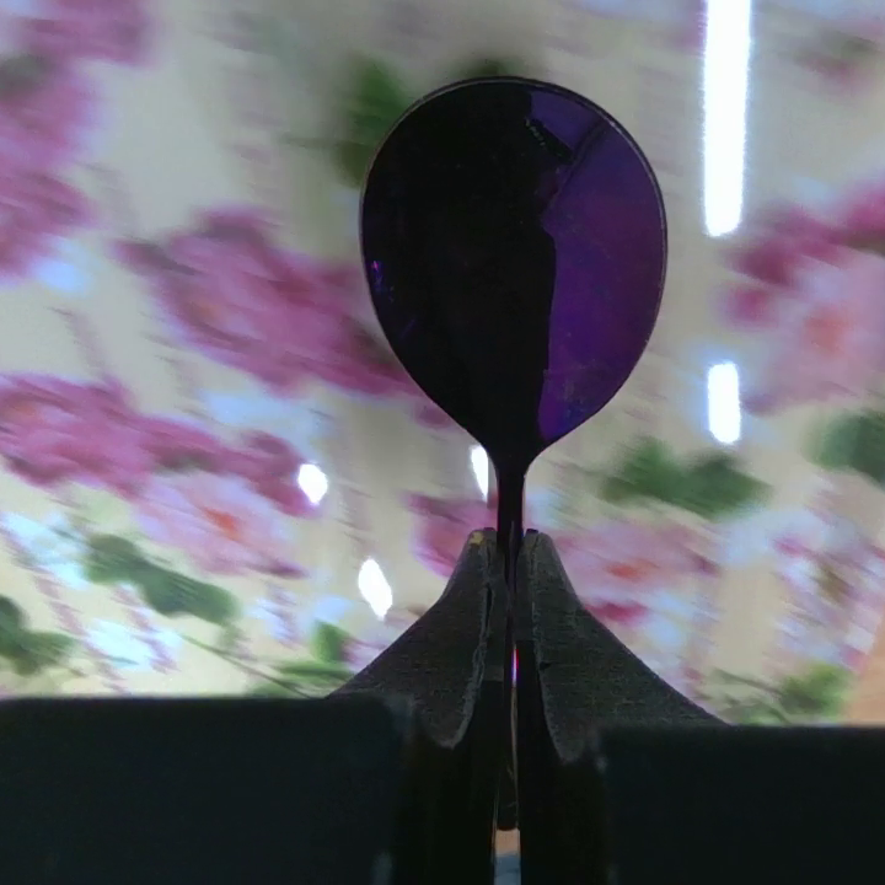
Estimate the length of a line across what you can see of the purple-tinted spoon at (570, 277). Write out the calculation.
Physical span: about 4.3 cm
Opposite edges: (404, 364), (666, 228)
Span in the image = sqrt((666 - 404)^2 + (364 - 228)^2) = 295 px
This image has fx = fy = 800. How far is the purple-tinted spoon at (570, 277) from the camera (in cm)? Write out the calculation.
Distance from the camera = focal length * physical span / span in the image = 800 * 4.3 / 295 = 11.7 cm
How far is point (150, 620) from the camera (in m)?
0.190
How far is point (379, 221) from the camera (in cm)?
11.2
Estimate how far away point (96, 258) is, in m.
0.127
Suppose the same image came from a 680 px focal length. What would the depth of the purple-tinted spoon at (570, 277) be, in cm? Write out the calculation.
Distance from the camera = focal length * physical span / span in the image = 680 * 4.3 / 295 = 9.9 cm
